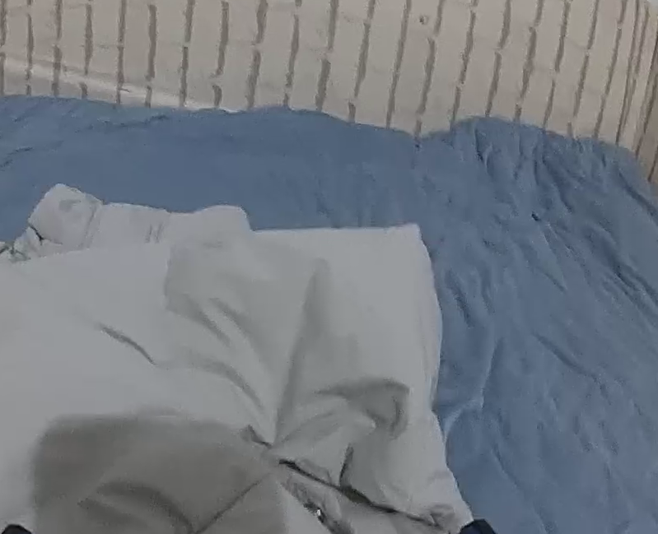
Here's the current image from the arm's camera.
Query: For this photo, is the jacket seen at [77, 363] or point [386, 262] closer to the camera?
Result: That's the jacket seen at [77, 363].
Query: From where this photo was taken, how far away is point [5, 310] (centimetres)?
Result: I'd estimate 21.2 centimetres.
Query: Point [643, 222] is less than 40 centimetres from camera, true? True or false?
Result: False.
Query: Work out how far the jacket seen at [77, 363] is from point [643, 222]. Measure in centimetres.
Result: Best guess: 99.5 centimetres.
